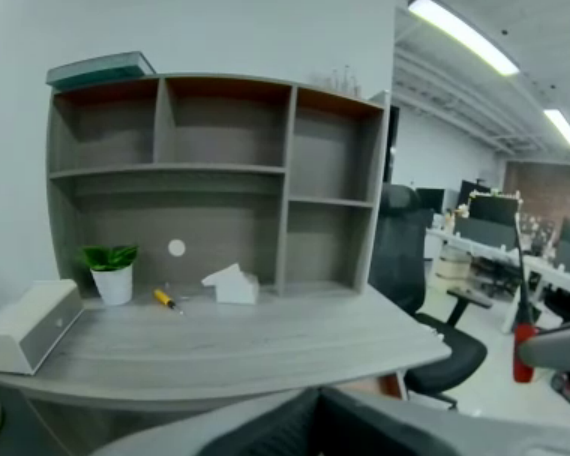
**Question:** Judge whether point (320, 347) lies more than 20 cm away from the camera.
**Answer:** yes

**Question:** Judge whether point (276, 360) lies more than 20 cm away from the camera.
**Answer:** yes

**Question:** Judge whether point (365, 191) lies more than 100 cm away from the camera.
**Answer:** no

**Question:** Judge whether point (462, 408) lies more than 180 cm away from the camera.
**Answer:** no

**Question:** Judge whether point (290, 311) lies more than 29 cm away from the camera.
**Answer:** yes

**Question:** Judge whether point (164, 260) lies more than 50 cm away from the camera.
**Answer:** yes

